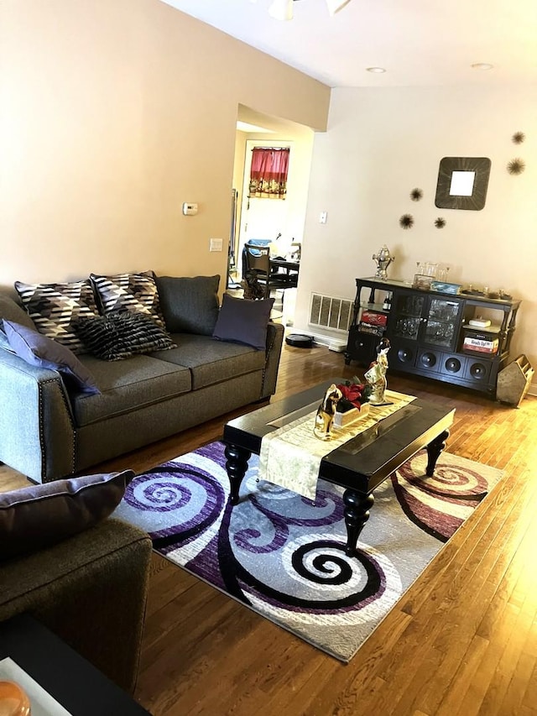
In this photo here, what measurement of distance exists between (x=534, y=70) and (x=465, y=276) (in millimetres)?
1748

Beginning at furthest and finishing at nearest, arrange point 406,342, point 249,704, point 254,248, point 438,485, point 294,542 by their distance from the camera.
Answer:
point 254,248
point 406,342
point 438,485
point 294,542
point 249,704

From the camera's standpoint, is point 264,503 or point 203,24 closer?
point 264,503

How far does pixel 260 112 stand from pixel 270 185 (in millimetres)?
4453

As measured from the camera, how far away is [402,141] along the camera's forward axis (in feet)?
17.8

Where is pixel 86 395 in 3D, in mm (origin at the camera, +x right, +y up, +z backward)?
(-898, -186, -2740)

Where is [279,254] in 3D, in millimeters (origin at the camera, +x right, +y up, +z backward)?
(183, 1669, -9000)

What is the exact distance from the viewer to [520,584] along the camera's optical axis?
2.33 m

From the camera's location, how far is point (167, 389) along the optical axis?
3.18m

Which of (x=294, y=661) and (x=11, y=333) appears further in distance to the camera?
(x=11, y=333)

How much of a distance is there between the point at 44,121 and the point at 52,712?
3.24 m

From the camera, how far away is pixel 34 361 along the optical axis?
2594mm

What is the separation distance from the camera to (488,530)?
8.95ft

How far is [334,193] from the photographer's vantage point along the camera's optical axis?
5953mm

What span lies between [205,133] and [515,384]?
10.6ft

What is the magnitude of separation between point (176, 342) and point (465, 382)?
2.60 m

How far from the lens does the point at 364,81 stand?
531 centimetres

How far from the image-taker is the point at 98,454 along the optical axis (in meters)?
2.88

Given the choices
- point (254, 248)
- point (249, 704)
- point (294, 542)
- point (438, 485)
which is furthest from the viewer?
point (254, 248)

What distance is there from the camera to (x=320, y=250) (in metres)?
6.17

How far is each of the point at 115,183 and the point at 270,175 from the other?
5.85 m

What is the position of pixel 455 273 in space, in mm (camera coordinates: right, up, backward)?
(1775, 806, -5293)

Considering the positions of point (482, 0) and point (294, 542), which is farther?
point (482, 0)
